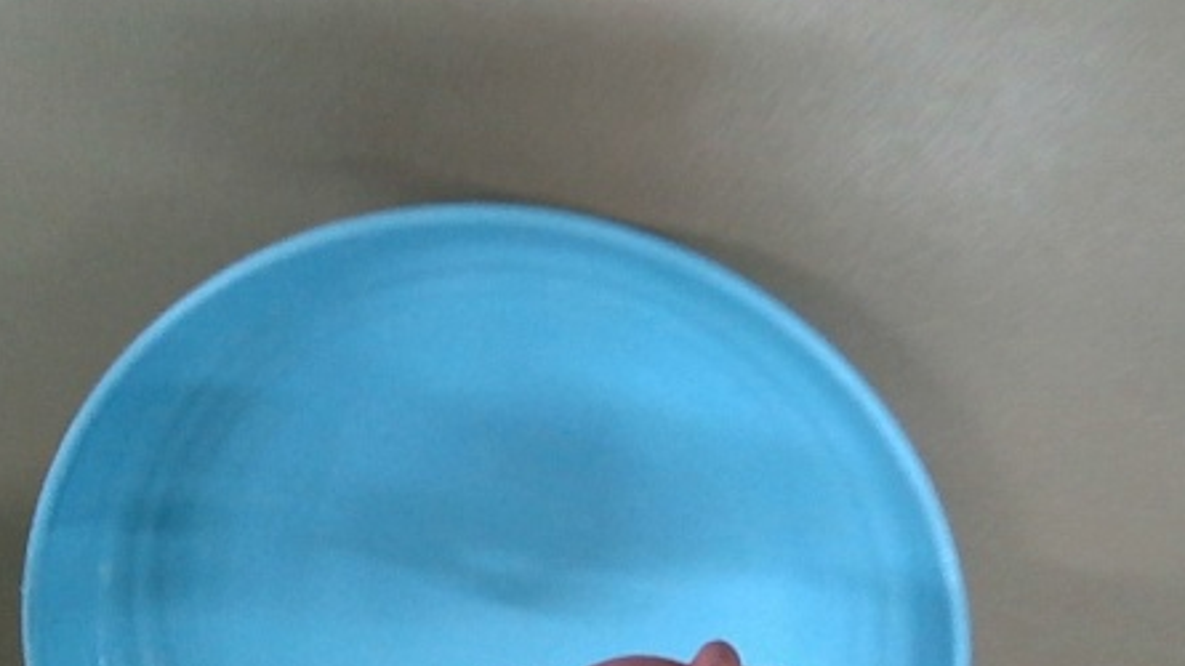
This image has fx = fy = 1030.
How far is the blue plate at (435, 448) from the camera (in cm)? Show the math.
Physical size ≈ 18.3 cm
Edge pixels: (31, 545), (936, 503)
Apparent size = √((936 − 31)² + (545 − 503)²) = 906 px
Distance from the camera = focal length × physical size ÷ apparent size = 1030 × 18.3 ÷ 906 = 20.8 cm
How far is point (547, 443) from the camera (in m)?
0.224
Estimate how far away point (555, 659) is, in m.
0.235
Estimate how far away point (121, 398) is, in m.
0.202
